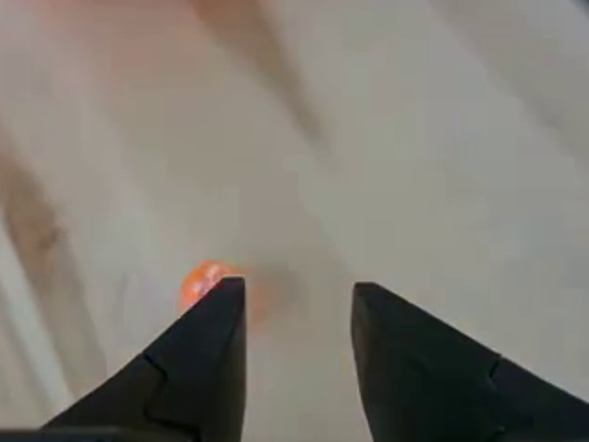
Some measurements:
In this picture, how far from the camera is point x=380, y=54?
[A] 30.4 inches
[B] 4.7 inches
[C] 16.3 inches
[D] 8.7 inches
[D] 8.7 inches
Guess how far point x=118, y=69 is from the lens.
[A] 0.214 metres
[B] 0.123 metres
[A] 0.214 metres
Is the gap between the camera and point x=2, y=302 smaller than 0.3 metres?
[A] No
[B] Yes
[B] Yes
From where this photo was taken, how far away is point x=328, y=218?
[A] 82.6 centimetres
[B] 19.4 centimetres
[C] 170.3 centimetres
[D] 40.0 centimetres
[B] 19.4 centimetres
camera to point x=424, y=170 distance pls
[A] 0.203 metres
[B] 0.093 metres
[A] 0.203 metres
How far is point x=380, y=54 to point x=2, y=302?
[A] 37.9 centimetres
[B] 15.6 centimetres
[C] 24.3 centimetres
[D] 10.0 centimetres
[B] 15.6 centimetres
